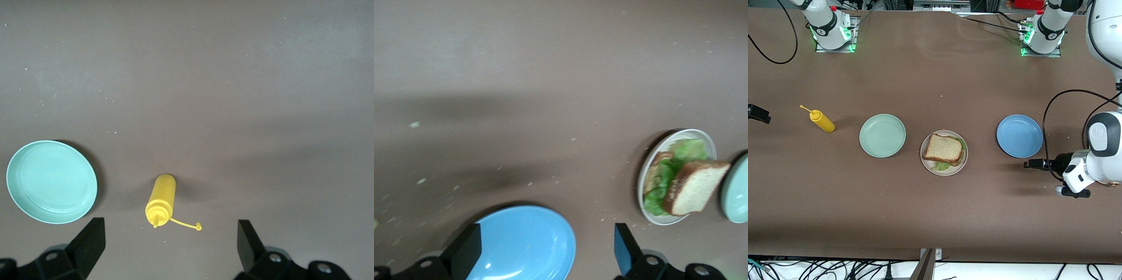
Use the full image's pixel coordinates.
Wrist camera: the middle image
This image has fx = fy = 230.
**Question:** From this photo, how wide is the sandwich at column 686, row 185? In centimetres, please. A rough figure will do. Write numbers in words.
**Answer:** twelve centimetres

**Question:** How long is the sandwich at column 686, row 185? In centimetres, please. A rough figure will do. Write numbers in words.
**Answer:** seventeen centimetres

**Question:** Give me the direct distance from the sandwich at column 686, row 185 to the plate at column 665, row 220. In centimetres, please. A rough figure will do. Write numbers in words.
**Answer:** thirteen centimetres

**Question:** closer one? the plate at column 665, row 220 / the sandwich at column 686, row 185
**Answer:** the sandwich

